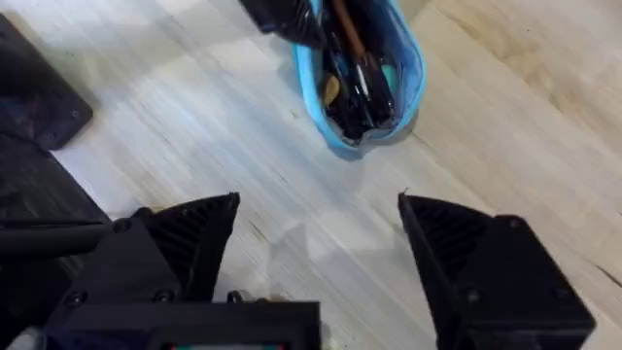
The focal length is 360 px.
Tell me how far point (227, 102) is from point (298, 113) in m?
0.09

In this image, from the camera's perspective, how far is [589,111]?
0.40 meters

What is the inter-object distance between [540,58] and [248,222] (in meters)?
0.39

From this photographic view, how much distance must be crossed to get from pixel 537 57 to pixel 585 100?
71 millimetres

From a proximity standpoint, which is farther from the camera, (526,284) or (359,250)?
(359,250)

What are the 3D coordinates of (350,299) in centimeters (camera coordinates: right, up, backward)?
(3.8, -14.3, -39.1)

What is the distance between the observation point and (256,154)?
417 millimetres

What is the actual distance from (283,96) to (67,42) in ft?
0.94

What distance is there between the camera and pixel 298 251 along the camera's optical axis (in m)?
0.40

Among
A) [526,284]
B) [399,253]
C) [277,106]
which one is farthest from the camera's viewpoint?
[277,106]

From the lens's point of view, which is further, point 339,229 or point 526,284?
point 339,229

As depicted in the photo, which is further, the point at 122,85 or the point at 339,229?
the point at 122,85

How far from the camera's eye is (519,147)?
40.1 centimetres

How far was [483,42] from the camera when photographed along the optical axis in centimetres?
41.9

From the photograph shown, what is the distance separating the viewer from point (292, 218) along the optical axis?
1.330 feet

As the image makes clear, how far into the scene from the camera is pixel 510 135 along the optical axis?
15.88 inches

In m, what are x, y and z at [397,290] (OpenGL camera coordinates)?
(0.089, -0.132, -0.389)

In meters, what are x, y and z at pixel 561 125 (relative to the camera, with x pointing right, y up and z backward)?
(0.278, 0.050, -0.402)

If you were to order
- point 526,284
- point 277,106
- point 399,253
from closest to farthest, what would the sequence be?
1. point 526,284
2. point 399,253
3. point 277,106

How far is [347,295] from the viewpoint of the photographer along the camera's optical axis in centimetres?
39.1

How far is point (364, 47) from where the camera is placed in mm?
385

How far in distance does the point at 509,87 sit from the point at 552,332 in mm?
377

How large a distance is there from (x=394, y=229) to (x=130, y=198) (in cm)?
30.8
